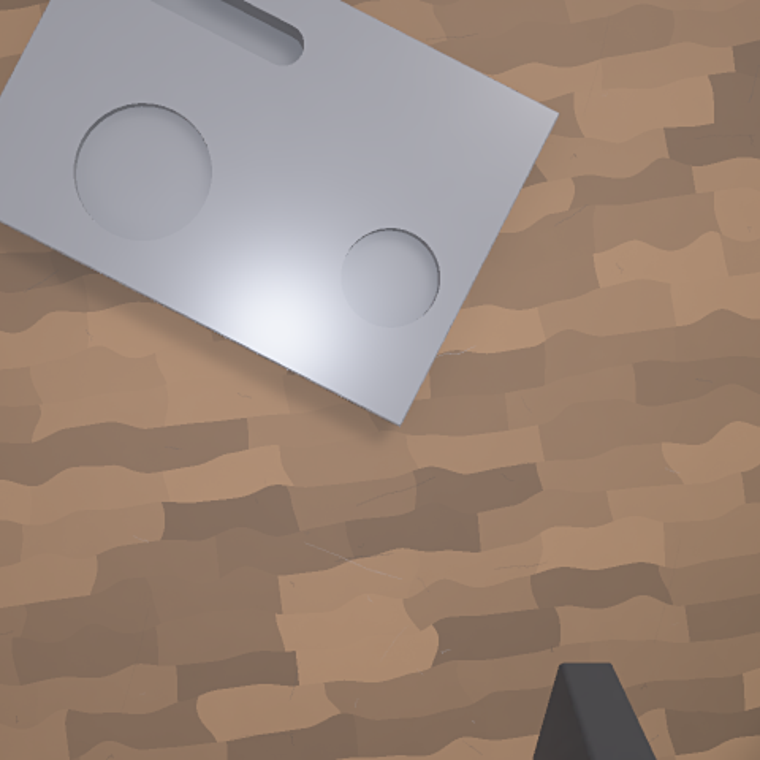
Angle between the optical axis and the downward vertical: 6 deg
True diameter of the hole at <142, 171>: 5 cm
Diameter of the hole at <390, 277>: 4 cm
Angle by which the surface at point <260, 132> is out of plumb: 90 deg
